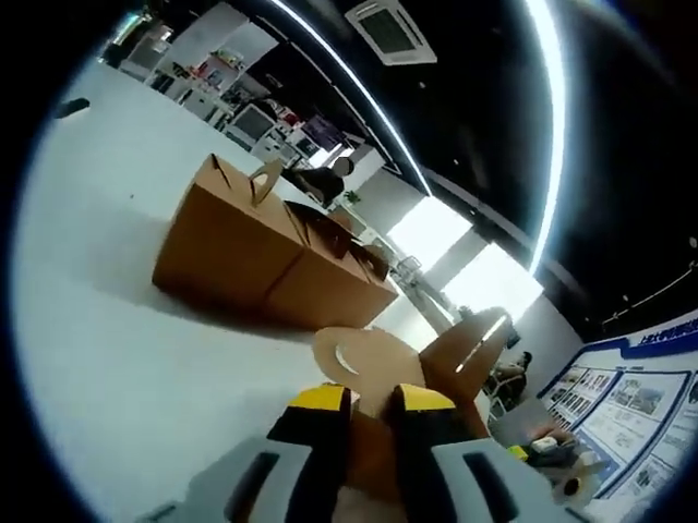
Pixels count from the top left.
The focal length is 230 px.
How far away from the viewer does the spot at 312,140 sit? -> I'd say 266.1 cm.
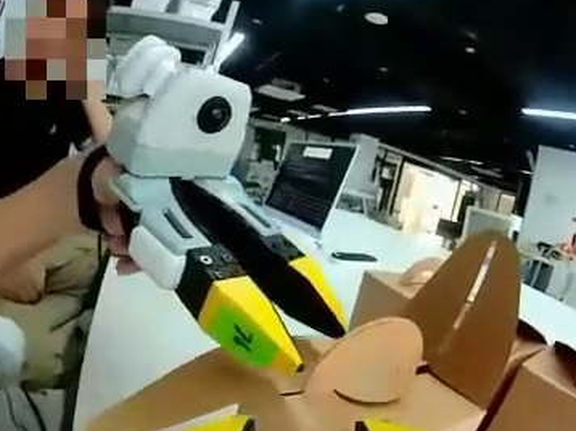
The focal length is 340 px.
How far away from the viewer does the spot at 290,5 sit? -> I'd say 316.0 cm.
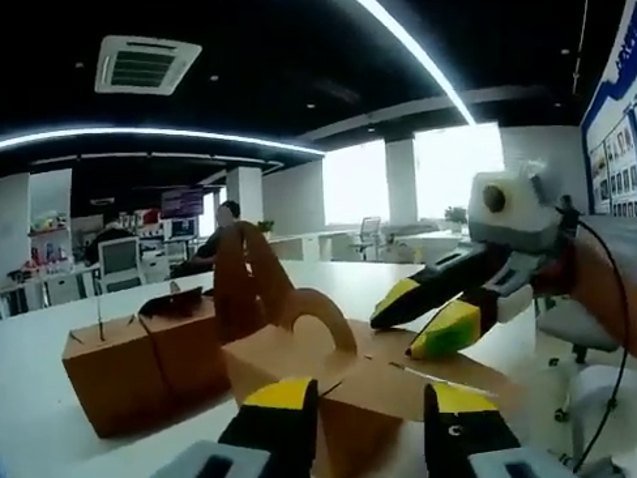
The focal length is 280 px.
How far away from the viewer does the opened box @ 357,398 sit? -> I'd say 11.4 cm.
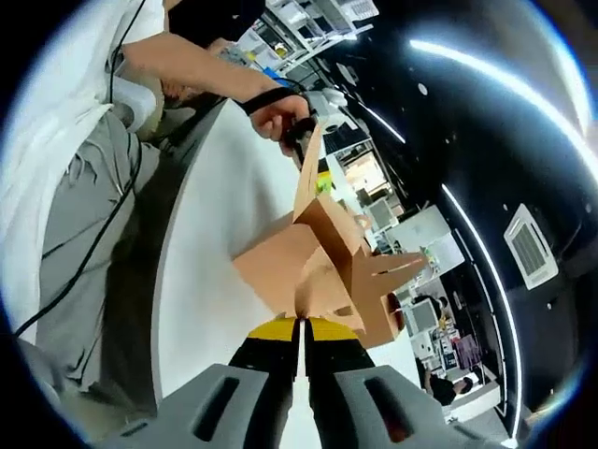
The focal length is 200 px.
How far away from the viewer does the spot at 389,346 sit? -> I'd say 47.9 cm.
